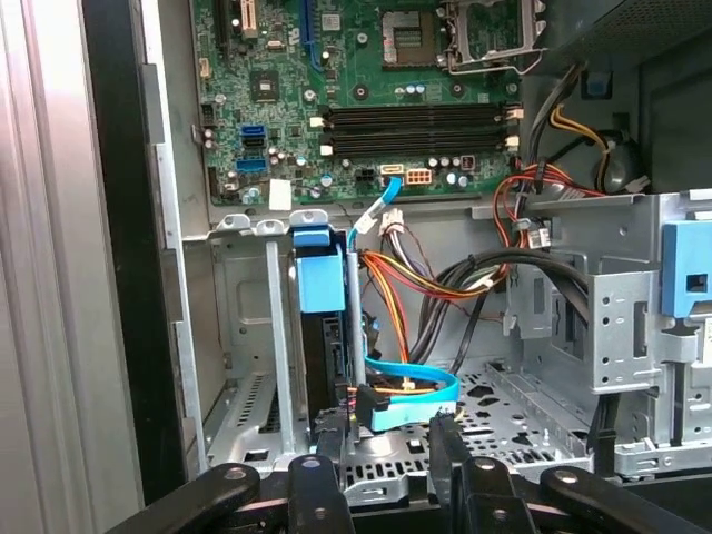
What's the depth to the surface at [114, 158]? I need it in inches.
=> 7.0 in
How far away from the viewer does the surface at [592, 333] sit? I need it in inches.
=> 8.5 in
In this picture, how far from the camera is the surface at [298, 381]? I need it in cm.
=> 21.9 cm
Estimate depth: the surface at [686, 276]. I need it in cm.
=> 20.8 cm
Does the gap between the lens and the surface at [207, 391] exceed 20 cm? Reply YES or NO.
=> YES
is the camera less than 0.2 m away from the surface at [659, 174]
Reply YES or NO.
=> NO
